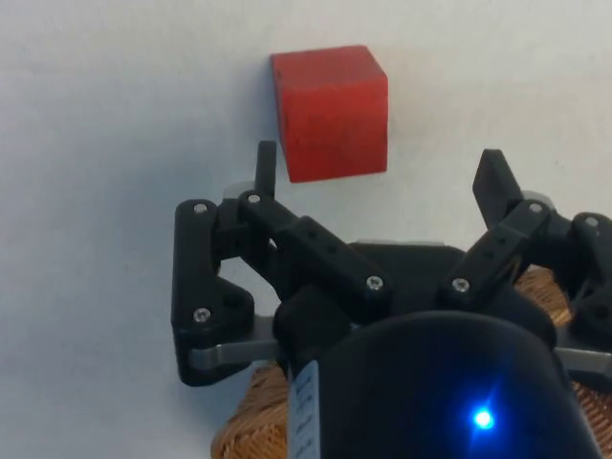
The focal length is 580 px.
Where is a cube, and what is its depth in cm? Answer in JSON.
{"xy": [331, 112], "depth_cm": 25.9}
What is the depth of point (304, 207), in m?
0.353
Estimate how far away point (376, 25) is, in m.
0.294
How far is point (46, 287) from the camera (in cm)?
36.3
